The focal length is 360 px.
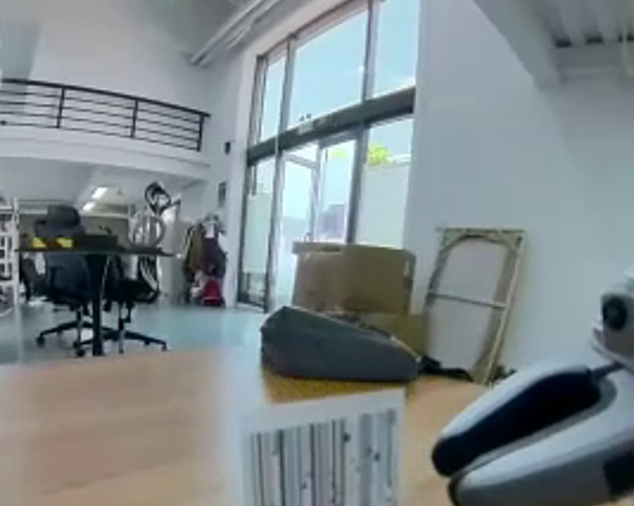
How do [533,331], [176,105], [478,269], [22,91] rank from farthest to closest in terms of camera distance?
[176,105]
[22,91]
[478,269]
[533,331]

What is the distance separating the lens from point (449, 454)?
14.2 centimetres

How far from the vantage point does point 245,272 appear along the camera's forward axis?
5528 millimetres

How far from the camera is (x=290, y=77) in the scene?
17.899ft

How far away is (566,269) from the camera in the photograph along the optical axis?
2.289 metres

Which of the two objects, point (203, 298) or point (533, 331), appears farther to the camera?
point (203, 298)

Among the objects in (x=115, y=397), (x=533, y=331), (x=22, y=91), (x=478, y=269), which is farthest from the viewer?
(x=22, y=91)

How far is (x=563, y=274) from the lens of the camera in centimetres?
229.4

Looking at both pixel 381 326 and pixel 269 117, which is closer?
pixel 381 326

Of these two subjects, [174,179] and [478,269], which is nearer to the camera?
[478,269]

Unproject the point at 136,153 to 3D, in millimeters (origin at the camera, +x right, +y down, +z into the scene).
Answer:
(-2773, -1700, 5519)

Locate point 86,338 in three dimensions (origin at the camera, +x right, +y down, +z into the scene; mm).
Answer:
(-1919, 605, 2609)

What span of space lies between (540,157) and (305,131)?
10.195 feet

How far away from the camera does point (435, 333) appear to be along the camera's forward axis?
110.87 inches

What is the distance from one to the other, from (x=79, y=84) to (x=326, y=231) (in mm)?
4402

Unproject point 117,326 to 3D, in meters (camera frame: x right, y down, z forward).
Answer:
(-1.543, 0.495, 2.517)

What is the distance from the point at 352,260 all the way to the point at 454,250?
0.891 m

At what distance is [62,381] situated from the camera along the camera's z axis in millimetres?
480

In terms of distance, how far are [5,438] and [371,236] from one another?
12.743 ft

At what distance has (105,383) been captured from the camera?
49.6 cm

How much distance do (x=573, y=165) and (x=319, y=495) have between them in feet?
9.765

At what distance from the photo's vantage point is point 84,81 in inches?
198.26

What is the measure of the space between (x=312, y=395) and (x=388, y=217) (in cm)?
348.1
